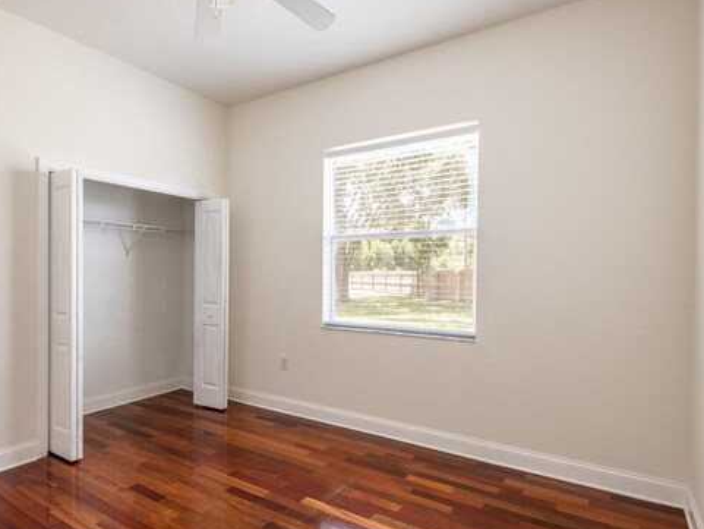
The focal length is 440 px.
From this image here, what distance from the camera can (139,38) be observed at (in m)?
3.19

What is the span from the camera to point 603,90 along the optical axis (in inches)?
111

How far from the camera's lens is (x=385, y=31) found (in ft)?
10.4

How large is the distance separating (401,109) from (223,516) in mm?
3034

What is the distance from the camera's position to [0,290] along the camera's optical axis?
2.76m

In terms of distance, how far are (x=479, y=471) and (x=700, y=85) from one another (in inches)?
101

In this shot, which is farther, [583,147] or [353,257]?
[353,257]

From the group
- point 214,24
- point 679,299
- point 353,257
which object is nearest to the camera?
point 214,24

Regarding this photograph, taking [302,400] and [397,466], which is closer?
[397,466]

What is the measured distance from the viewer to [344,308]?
12.7 ft

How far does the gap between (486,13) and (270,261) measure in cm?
261

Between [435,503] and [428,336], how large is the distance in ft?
3.88

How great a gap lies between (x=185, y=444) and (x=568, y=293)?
287cm

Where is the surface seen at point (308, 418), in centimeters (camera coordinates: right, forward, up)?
(-40, 389, -137)

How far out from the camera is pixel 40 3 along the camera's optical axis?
2731 millimetres

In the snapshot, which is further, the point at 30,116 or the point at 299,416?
the point at 299,416

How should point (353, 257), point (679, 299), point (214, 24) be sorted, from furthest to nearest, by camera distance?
point (353, 257)
point (679, 299)
point (214, 24)

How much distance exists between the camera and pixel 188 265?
16.0 ft

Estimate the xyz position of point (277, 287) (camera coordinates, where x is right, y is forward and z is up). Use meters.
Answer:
(-0.72, 4.14, -0.23)

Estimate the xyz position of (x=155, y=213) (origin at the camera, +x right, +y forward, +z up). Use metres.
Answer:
(-2.09, 4.56, 0.54)

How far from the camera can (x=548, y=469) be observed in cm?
291

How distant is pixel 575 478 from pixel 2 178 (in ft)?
13.6

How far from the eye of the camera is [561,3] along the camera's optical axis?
2.92 m
